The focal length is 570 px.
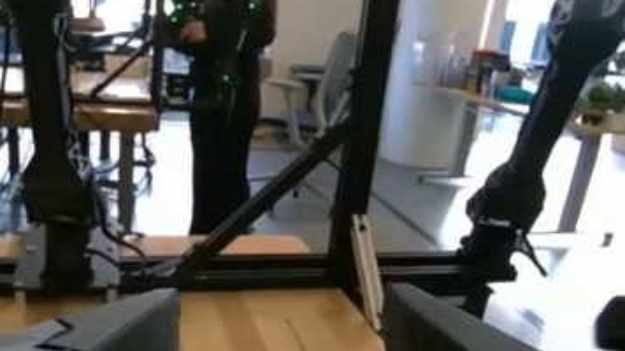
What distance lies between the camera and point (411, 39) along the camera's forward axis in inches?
170.19

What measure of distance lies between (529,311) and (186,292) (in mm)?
2505

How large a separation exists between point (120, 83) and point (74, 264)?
1716 mm

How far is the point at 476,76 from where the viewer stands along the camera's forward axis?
4086 mm

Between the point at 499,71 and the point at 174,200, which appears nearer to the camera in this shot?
the point at 174,200

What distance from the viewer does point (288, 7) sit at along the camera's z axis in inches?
164.58

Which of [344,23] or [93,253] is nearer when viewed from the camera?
[93,253]

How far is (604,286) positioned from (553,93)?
2.95 meters

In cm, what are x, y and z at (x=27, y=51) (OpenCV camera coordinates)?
(-28.9, -12.6, 54.7)

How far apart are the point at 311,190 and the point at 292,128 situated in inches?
16.93

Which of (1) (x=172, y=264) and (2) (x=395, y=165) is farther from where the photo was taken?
(2) (x=395, y=165)

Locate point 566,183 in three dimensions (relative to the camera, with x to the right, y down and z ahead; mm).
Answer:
(1560, 58, 3809)

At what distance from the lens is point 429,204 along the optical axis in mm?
3917

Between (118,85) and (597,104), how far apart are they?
261.0 cm

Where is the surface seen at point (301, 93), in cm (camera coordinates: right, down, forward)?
(-9.3, -54.1, 386.9)

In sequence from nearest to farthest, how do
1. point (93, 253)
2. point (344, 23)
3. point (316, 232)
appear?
point (93, 253) < point (316, 232) < point (344, 23)

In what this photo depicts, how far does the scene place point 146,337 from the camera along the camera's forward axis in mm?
81

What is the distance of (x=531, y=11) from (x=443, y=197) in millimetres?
1757

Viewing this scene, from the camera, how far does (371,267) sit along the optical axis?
746 mm

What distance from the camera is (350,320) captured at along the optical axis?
71.4cm

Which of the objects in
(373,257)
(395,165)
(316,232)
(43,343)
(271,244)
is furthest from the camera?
(395,165)

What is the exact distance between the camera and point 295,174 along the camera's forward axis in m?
0.73

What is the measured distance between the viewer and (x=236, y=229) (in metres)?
0.73
